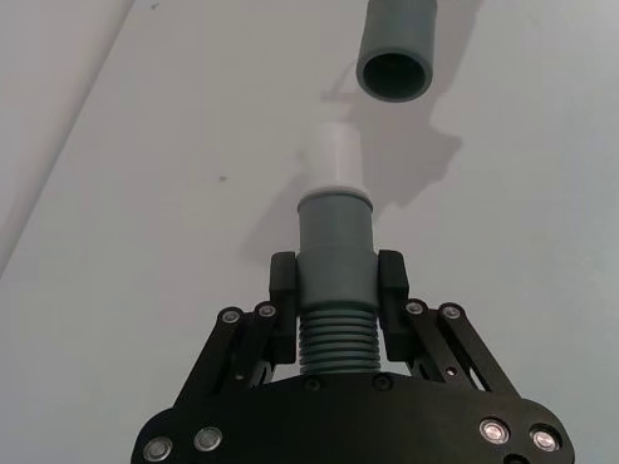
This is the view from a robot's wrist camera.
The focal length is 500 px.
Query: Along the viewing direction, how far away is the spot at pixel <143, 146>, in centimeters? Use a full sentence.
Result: From the viewpoint of this photo, the spot at pixel <143, 146> is 39.4cm away.
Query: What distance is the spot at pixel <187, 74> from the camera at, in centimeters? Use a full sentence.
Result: The camera sees the spot at pixel <187, 74> at a depth of 45.0cm.
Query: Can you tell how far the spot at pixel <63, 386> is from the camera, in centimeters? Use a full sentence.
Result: In camera coordinates, the spot at pixel <63, 386> has a depth of 27.3cm.
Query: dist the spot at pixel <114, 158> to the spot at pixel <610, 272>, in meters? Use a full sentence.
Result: Between the spot at pixel <114, 158> and the spot at pixel <610, 272>, the distance is 0.351m.
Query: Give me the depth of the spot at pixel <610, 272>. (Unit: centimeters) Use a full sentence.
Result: The camera is separated from the spot at pixel <610, 272> by 25.5cm.
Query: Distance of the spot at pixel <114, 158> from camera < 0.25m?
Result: no
